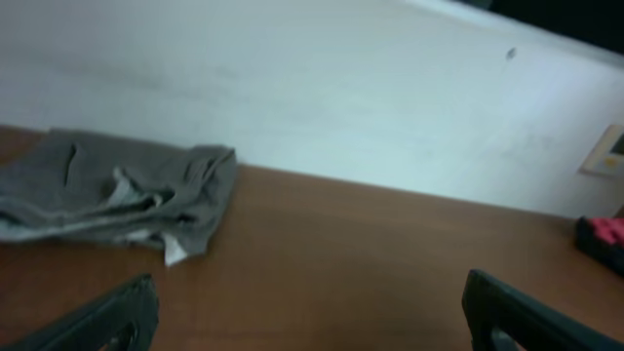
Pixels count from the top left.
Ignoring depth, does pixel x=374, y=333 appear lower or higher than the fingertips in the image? lower
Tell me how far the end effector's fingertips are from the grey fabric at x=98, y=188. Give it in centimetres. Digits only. 40.7
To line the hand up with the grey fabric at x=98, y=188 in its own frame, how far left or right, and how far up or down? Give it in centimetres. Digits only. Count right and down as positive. (-27.2, 11.8)
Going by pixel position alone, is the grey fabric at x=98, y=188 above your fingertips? yes
